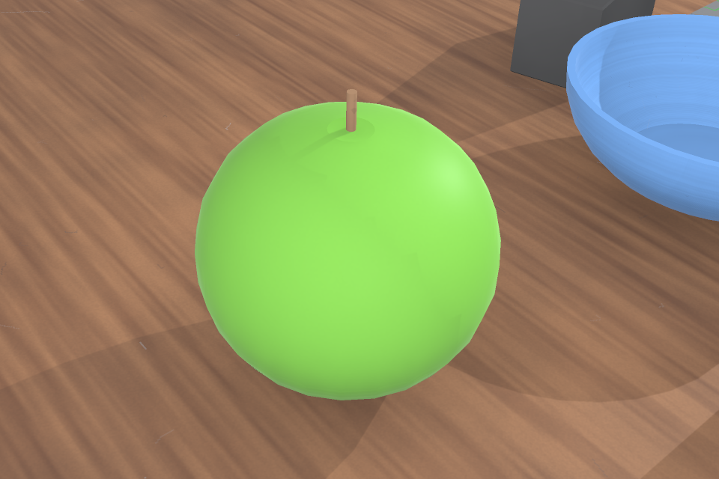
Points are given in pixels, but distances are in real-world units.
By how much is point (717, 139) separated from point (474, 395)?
17.2cm

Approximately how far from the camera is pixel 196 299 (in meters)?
0.273

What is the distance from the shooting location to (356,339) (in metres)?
0.201

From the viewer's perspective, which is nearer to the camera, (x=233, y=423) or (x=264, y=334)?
(x=264, y=334)

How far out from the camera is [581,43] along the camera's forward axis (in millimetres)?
332

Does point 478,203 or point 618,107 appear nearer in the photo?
point 478,203

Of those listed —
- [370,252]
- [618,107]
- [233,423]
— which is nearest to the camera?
[370,252]

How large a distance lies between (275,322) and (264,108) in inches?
7.08

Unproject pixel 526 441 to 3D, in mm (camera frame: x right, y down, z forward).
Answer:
(44, 54, 232)

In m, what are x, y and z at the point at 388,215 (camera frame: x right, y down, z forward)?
(0.006, -0.005, 0.198)

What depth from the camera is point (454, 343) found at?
21.5cm

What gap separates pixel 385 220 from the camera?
19.7 centimetres

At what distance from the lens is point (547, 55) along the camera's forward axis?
1.253 feet

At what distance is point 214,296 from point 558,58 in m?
0.224

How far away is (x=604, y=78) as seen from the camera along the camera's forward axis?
348 millimetres

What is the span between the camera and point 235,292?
0.207 metres

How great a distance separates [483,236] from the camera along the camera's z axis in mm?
213

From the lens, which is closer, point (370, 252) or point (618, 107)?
point (370, 252)

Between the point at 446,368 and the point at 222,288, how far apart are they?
0.076 m

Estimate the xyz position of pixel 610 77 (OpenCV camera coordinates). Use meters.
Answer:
(0.100, -0.065, 0.350)

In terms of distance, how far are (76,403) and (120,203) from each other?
9.3 cm

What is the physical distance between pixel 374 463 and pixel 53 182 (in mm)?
168

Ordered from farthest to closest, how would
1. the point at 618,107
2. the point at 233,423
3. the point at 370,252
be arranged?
the point at 618,107
the point at 233,423
the point at 370,252
